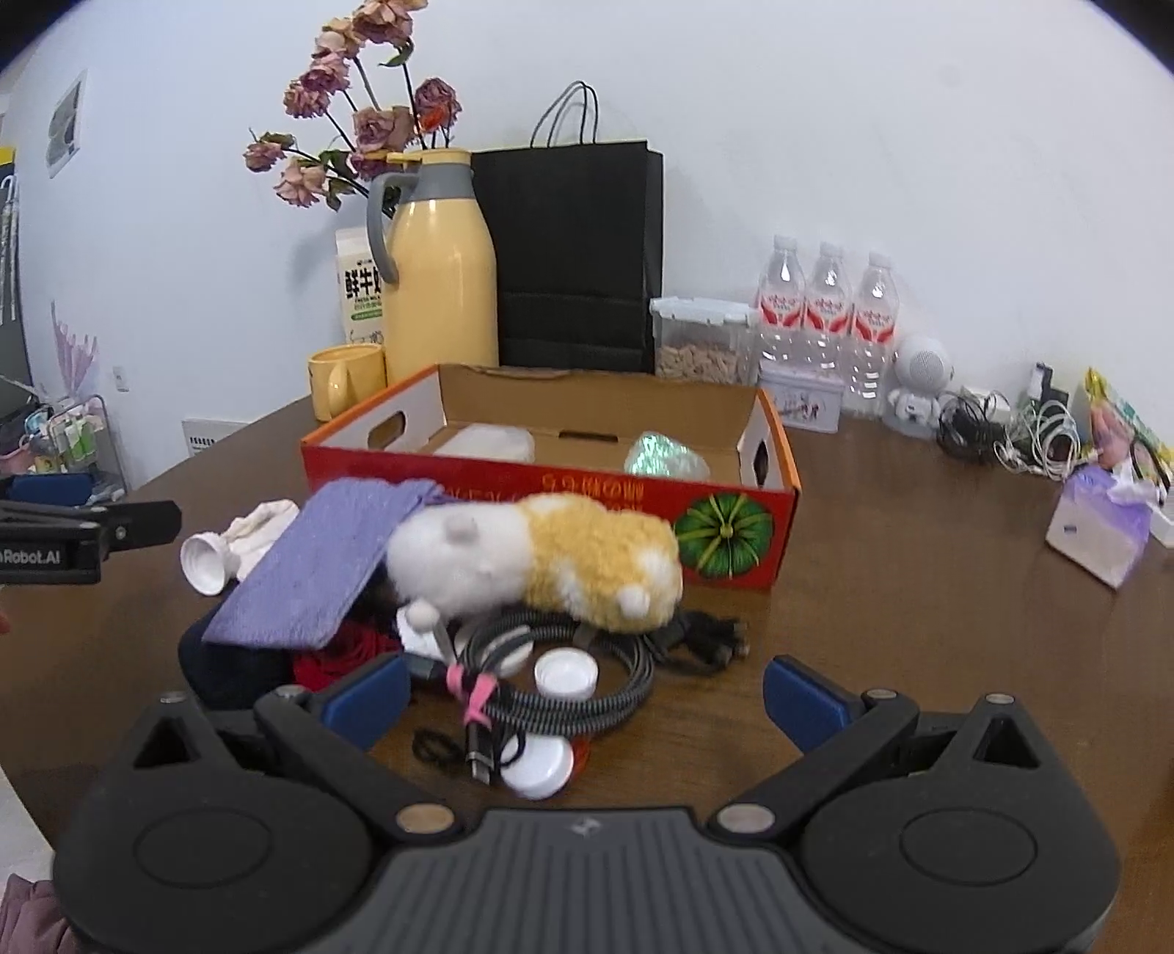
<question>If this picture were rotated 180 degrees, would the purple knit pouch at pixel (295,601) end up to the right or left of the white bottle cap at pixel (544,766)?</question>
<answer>right</answer>
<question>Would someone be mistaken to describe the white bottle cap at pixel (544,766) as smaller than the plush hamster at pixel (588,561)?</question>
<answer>no</answer>
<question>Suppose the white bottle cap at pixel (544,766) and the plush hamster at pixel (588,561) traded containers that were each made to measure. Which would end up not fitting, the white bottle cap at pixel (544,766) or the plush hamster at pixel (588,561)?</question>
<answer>the plush hamster</answer>
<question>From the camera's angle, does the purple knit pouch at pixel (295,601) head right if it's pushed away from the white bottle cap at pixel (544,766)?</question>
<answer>no</answer>
